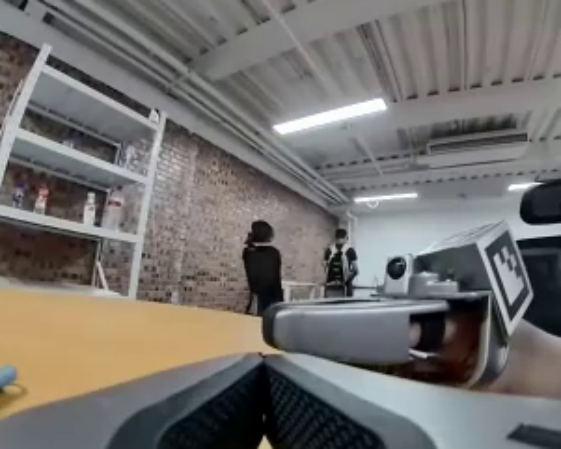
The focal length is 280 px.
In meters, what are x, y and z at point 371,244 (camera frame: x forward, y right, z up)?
(5.056, 1.655, -0.375)

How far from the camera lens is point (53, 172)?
5.310 feet

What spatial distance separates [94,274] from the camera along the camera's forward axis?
191.5 cm

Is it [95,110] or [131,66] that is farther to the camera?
[131,66]

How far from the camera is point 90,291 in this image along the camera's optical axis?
4.950 ft

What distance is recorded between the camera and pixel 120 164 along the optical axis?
2.104 m

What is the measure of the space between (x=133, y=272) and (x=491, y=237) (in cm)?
187.5

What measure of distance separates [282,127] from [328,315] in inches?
109.44

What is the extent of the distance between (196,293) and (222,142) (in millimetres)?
1773

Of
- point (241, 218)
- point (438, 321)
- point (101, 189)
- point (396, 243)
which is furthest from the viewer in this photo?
point (396, 243)

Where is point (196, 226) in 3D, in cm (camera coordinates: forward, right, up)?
(287.3, -87.6, -2.2)

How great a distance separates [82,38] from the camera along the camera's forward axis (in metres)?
1.736

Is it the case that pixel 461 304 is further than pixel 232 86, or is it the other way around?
pixel 232 86

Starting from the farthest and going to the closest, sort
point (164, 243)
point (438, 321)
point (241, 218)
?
1. point (241, 218)
2. point (164, 243)
3. point (438, 321)

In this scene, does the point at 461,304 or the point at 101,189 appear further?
the point at 101,189

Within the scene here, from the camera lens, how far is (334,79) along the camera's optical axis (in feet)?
9.239

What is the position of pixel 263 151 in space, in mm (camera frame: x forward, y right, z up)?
(3754, -218, 991)

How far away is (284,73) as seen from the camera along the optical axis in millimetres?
2736

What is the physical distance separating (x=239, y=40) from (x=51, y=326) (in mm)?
2547

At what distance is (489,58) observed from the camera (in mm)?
2209

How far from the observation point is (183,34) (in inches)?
85.04

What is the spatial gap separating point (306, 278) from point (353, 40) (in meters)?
3.745

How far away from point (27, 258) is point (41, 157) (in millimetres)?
717
